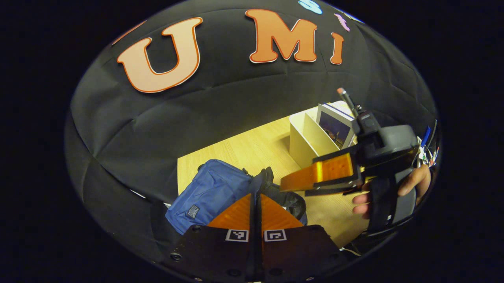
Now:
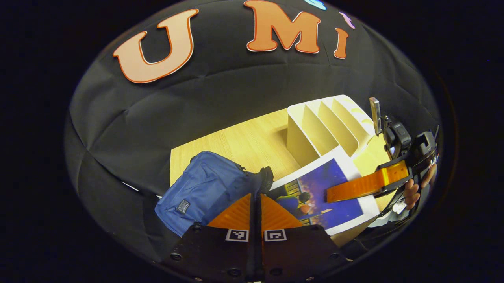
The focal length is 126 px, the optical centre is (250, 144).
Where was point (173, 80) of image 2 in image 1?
[180, 91]
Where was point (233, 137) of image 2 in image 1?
[238, 145]
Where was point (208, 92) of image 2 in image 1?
[214, 103]
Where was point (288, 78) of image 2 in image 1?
[288, 88]
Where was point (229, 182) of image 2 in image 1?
[236, 186]
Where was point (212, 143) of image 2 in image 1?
[218, 152]
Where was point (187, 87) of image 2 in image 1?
[194, 98]
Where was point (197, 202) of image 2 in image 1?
[206, 206]
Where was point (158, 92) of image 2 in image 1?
[165, 103]
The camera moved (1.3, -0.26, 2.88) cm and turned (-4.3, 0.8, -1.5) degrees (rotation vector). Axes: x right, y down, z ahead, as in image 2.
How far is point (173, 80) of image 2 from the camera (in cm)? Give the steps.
Same point in image 1: (180, 91)
Lens distortion: too large to triangulate
Depth by eye ≈ 32.5 cm
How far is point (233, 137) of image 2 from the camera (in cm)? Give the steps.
Same point in image 1: (238, 145)
Lens distortion: small
With the camera's turn undone = (238, 145) rotated by (4.3, -0.8, 1.5) degrees = (236, 135)
Parallax in x = 236 − 233 = 3 px, too small to triangulate
Depth by eye ≈ 59.3 cm
